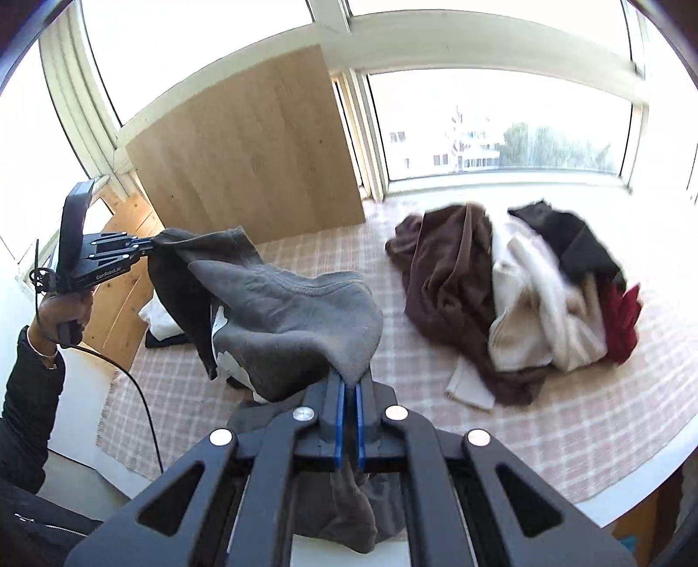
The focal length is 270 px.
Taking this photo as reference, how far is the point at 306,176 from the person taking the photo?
559 millimetres

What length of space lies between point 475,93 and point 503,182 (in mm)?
264

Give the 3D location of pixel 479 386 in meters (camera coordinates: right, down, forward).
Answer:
(0.181, 0.136, 0.325)

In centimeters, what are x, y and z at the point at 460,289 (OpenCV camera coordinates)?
(15.6, 0.1, 35.5)

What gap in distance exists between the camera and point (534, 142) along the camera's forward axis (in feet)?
1.798

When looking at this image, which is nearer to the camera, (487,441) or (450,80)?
(487,441)

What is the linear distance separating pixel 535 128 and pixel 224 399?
0.979m

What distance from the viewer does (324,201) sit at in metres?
0.604

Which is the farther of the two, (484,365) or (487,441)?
(484,365)

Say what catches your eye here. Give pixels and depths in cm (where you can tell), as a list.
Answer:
- pink checked cover (545, 428): 24.3 cm
- shirt (288, 319)

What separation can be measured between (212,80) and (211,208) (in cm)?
33.2

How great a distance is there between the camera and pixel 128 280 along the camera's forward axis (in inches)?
20.87

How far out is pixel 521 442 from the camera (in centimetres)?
24.4

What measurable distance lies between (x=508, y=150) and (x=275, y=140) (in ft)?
2.021

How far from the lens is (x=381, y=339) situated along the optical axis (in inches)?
16.81

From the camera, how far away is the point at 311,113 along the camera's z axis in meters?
0.460

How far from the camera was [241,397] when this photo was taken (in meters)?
0.386

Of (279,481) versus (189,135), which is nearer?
(279,481)
